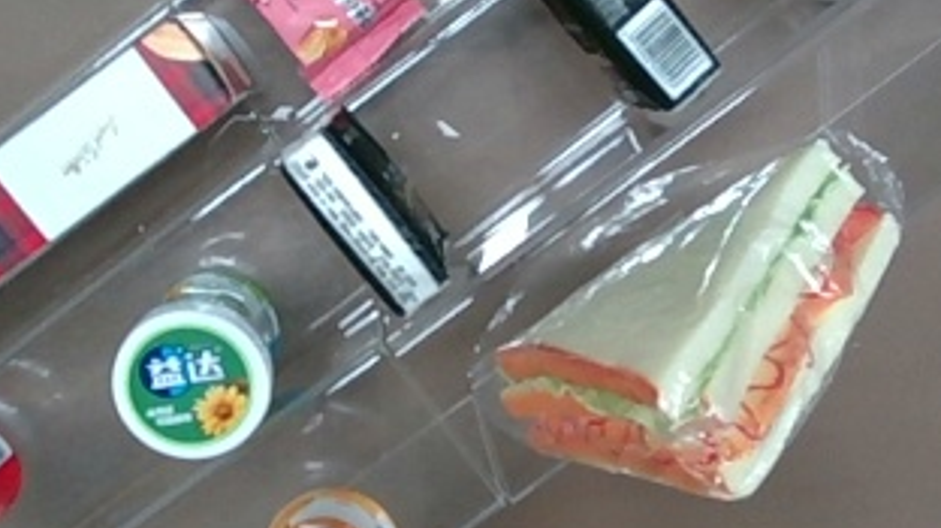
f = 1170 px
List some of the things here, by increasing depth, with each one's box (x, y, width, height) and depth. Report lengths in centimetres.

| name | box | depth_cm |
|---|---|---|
| wrapped sandwich | [495, 139, 407, 359] | 32.9 |
| white lidded plastic bottle | [112, 269, 168, 190] | 40.6 |

